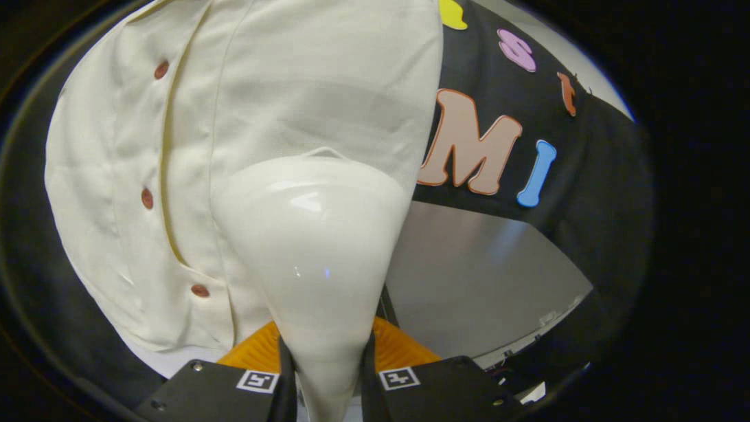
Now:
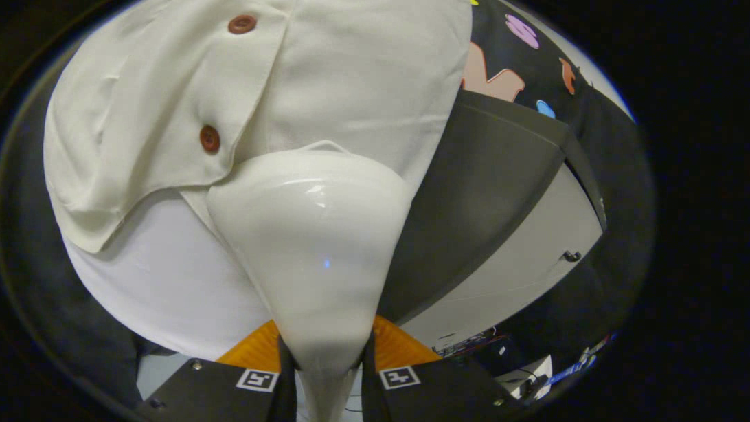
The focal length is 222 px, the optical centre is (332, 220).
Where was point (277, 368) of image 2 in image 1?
on the gripper
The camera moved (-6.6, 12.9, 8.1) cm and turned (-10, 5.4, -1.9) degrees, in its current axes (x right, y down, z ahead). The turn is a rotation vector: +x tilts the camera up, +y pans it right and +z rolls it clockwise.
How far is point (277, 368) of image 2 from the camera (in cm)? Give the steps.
In image 1: it moves with the camera, so can't triangulate
Estimated depth ≈ 7.3 cm
